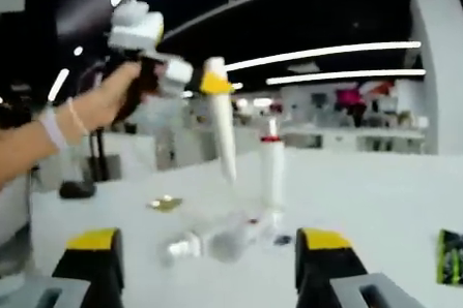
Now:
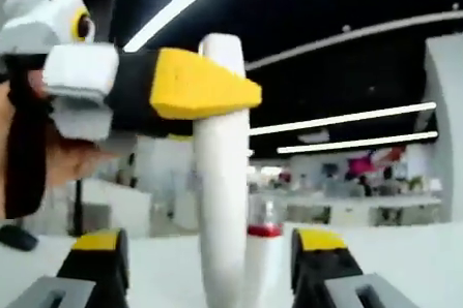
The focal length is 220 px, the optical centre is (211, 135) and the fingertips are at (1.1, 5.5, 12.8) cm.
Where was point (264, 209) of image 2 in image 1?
[268, 124]
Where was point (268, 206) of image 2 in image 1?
[271, 122]
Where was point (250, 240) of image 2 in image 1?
[260, 147]
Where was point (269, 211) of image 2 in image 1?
[273, 125]
